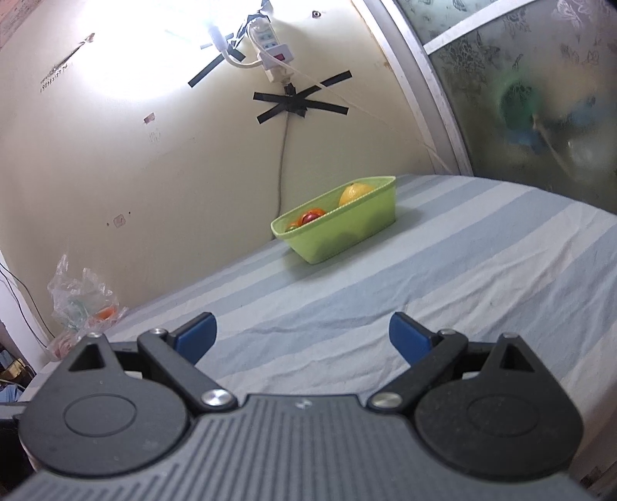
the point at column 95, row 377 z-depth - 0.054 m
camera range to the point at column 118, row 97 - 0.512 m
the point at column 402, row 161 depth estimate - 0.612 m
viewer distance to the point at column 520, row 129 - 0.344 m
